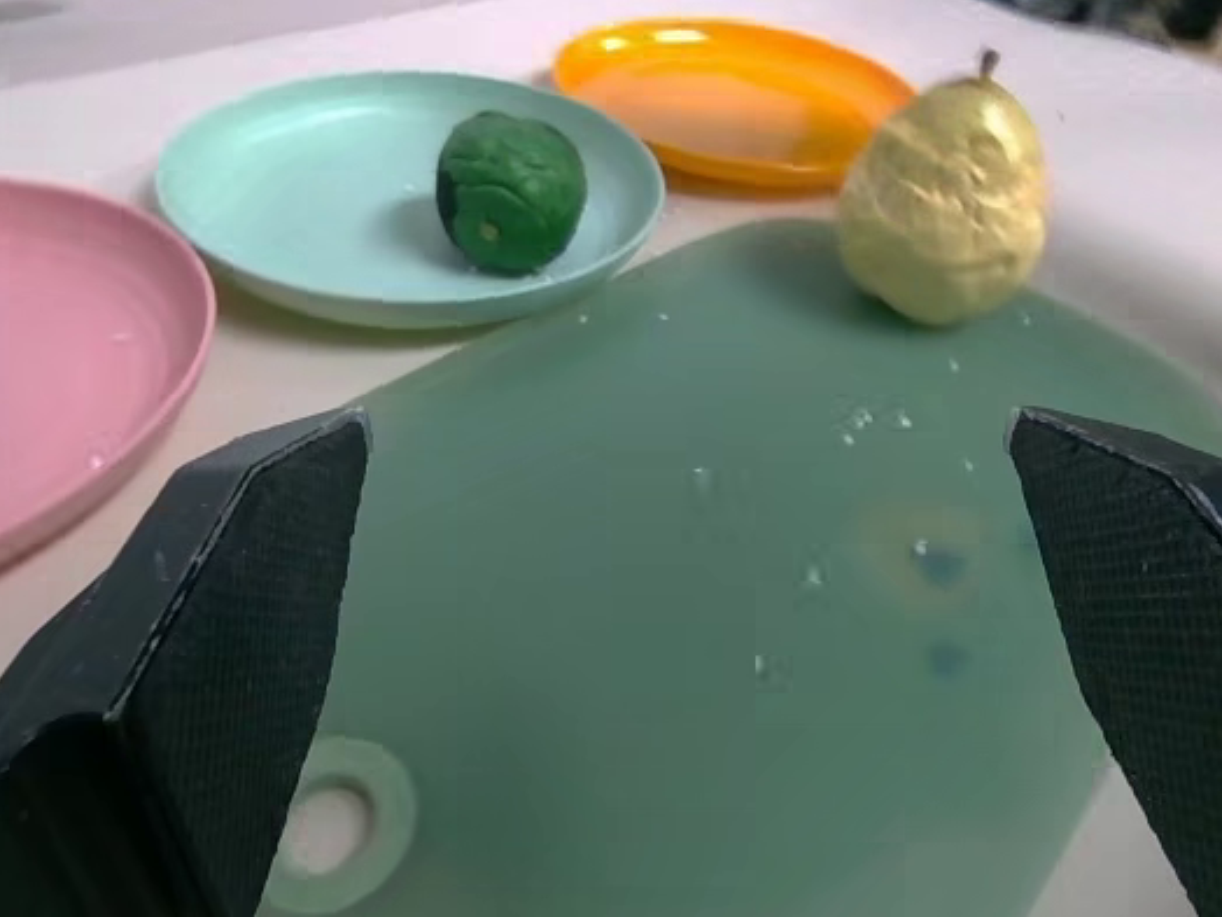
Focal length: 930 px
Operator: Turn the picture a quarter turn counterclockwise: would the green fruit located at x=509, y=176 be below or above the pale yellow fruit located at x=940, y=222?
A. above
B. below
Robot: B.
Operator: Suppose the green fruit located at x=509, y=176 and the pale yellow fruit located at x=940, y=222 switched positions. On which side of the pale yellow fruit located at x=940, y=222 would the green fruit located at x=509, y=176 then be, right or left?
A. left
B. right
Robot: B.
